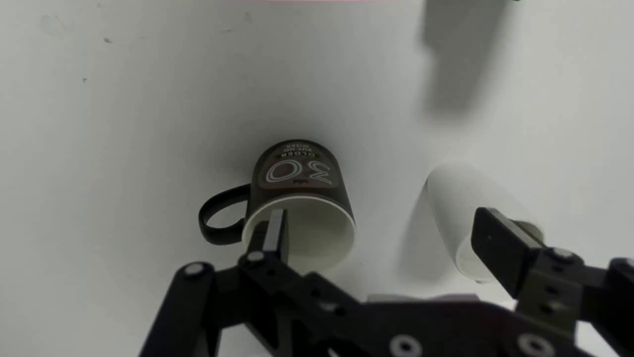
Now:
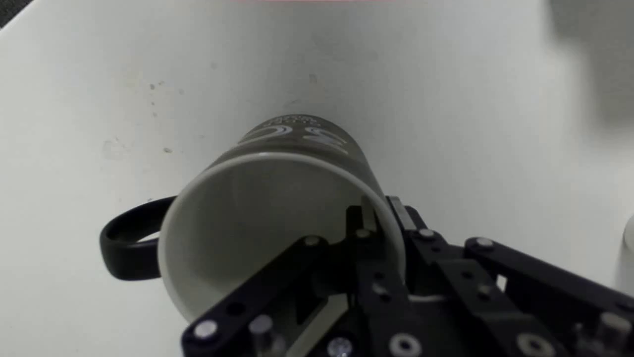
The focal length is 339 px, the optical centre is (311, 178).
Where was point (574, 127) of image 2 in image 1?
[418, 106]
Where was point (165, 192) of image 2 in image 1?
[104, 80]
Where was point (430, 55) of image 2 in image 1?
[340, 28]
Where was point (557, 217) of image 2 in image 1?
[392, 161]
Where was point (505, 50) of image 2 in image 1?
[390, 41]
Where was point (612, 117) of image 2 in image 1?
[441, 106]
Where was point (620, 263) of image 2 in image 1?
[420, 196]
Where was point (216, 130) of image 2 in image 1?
[157, 37]
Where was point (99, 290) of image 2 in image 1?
[25, 147]
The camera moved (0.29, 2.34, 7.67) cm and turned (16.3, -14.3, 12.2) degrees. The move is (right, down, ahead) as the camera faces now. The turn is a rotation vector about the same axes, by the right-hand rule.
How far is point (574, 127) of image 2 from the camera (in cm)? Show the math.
In image 1: (418, 106)
Lens distortion: small
With the camera's turn undone = (418, 106) rotated by (-16.3, 14.3, -12.2) degrees = (506, 169)
Disparity in x = 506 - 574 = -68 px
Pixels from centre = 506 - 311 = 195 px
Depth = (focal length × move right - pixels from centre × move ahead) / disparity = (339 × 0.29 - 195 × 7.67) / (-68) = (98.31 - 1495.65) / (-68) = -1397.34 / (-68) = 20.5 cm
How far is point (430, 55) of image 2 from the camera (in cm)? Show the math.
In image 1: (340, 28)
Lens distortion: small
With the camera's turn undone = (340, 28) rotated by (-16.3, 14.3, -12.2) degrees = (401, 118)
Disparity in y = 118 - 55 = 63 px
Pixels from centre = 118 - 178 = -60 px
Depth = (focal length × move down - pixels from centre × move ahead) / disparity = (339 × 2.34 - (-60) × 7.67) / 63 = (793.26 - (-460.2)) / 63 = 1253.46 / 63 = 19.9 cm
